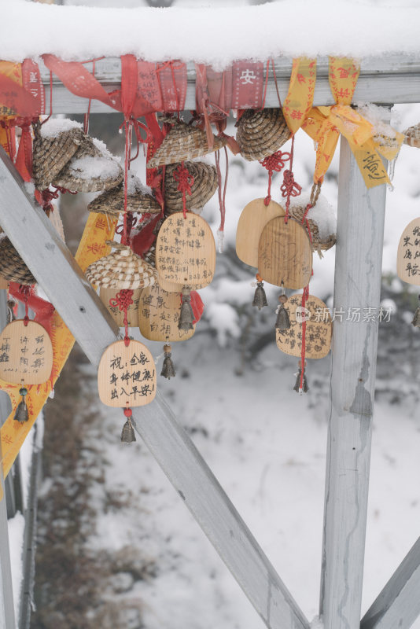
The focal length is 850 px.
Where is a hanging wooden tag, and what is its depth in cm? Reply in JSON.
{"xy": [186, 251], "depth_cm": 89.0}
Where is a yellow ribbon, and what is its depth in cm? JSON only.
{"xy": [349, 128], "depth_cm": 81.7}
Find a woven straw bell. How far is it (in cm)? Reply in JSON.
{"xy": [183, 145], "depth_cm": 85.3}
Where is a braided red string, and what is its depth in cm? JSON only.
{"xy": [183, 183], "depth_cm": 89.6}
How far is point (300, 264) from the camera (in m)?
0.921
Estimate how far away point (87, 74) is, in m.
0.804
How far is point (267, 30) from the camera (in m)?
0.812
